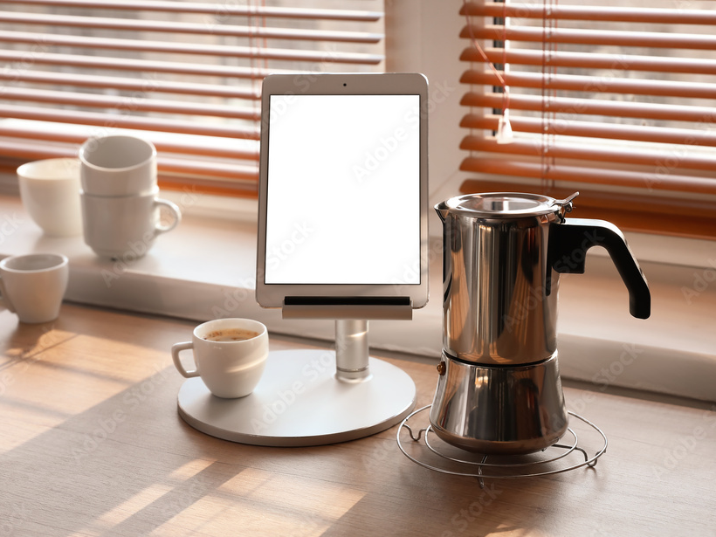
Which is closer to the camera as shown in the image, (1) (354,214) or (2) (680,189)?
(1) (354,214)

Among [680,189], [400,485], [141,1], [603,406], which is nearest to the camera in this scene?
[400,485]

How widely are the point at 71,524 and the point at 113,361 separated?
392mm

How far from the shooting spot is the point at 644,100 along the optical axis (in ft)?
4.54

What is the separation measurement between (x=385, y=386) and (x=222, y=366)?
20 centimetres

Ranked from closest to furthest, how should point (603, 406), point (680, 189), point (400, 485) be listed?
point (400, 485), point (603, 406), point (680, 189)

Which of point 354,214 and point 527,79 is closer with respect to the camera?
point 354,214

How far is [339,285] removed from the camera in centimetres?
104

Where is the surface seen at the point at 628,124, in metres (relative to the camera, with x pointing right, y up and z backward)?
(0.42, 0.22, -1.40)

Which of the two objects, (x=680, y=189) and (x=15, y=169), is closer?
(x=680, y=189)

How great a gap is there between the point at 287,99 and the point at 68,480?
19.7 inches

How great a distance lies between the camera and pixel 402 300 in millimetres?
1050

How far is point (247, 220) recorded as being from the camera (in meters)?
1.68

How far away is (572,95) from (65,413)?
0.89m

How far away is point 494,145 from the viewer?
145cm

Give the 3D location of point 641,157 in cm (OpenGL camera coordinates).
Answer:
(43, 17, -136)

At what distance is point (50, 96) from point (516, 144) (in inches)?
38.0

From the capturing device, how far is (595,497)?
34.8 inches

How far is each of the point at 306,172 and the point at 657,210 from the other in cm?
59

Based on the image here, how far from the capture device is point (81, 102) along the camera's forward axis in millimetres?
1779

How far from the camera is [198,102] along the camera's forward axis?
1782 millimetres

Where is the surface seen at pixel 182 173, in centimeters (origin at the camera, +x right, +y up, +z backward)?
(-34, 18, -174)

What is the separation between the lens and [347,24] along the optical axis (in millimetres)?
1629
